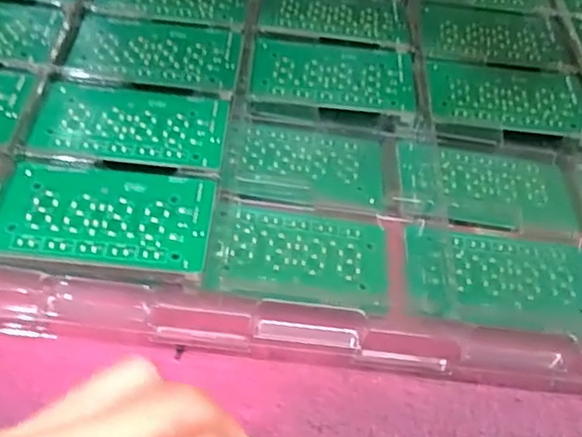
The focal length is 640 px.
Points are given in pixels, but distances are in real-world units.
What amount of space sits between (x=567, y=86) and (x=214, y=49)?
0.240m

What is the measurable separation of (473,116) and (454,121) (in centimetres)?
1.5

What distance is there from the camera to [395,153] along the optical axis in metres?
0.402

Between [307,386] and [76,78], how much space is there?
0.758 feet

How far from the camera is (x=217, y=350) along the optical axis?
1.027ft

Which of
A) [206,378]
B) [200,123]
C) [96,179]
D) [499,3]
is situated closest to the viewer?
[206,378]

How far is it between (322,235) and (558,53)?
0.800 ft

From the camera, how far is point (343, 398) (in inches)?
12.06

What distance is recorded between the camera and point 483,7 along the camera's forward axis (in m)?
0.499

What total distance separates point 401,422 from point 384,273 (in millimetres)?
78

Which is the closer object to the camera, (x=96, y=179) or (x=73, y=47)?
(x=96, y=179)

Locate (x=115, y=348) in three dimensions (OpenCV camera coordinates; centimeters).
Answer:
(-8.5, 6.3, 30.6)

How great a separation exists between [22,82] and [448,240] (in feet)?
0.870

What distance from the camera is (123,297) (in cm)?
30.9

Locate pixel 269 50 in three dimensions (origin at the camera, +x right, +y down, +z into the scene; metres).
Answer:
(-0.015, -0.112, 0.430)

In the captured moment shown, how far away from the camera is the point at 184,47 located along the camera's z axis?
0.419 metres

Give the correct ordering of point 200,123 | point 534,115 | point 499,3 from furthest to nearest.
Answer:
point 499,3 → point 534,115 → point 200,123

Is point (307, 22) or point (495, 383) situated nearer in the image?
point (495, 383)

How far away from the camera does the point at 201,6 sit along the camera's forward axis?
451 mm

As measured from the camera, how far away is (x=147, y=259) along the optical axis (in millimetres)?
312

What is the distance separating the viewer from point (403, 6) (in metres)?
0.483

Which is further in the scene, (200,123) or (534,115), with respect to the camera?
(534,115)

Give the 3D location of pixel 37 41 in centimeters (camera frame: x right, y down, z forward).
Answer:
(-16.1, -11.1, 40.3)
